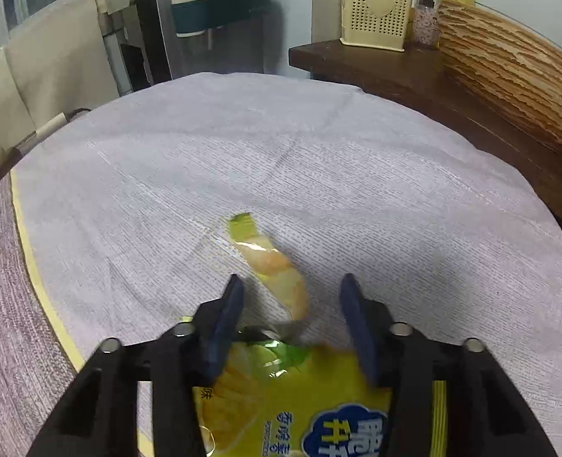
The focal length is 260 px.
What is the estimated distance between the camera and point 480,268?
0.12m

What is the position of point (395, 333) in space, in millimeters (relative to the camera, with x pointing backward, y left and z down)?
(-74, -37, 35)

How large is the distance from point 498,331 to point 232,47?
1.946 ft

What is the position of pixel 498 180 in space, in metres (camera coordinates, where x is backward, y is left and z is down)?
(-0.161, -0.187, -0.039)

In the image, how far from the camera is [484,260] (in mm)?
125

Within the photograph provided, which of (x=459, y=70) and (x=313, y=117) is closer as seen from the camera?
(x=313, y=117)

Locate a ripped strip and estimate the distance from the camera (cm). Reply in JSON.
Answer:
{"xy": [274, 267], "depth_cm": 12.1}

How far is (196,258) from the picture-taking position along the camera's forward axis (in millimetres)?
137

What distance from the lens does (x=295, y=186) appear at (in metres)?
0.16

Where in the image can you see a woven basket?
[518,82]

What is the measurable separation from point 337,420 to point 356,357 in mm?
28

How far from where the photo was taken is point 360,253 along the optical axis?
0.14 metres

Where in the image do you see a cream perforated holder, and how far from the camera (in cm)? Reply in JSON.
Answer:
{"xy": [375, 14], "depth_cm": 33.9}

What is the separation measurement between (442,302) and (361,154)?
0.385 ft

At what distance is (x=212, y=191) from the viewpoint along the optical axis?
0.16m

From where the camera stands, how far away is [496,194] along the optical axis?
15.3 cm

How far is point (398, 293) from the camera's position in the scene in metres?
0.12

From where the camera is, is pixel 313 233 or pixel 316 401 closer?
pixel 316 401

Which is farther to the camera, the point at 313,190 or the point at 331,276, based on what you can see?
the point at 313,190

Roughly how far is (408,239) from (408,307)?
0.138 ft

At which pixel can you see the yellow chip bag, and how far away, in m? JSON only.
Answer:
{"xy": [291, 418], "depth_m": 0.084}

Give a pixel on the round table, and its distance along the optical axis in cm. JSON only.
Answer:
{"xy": [333, 162], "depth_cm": 17.5}
